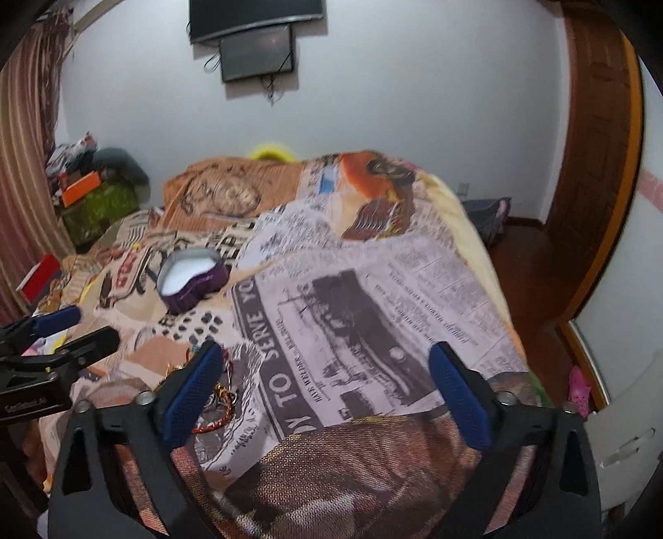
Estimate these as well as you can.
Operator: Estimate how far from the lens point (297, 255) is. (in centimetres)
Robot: Approximately 31.0 centimetres
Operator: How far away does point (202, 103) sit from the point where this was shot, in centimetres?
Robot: Approximately 111.7 centimetres
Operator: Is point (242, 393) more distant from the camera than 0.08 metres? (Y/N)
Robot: Y
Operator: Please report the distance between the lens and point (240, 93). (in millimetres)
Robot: Approximately 1111 millimetres
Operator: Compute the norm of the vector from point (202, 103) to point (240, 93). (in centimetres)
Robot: Approximately 24.4 centimetres
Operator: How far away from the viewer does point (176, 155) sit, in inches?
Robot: Approximately 51.4 inches
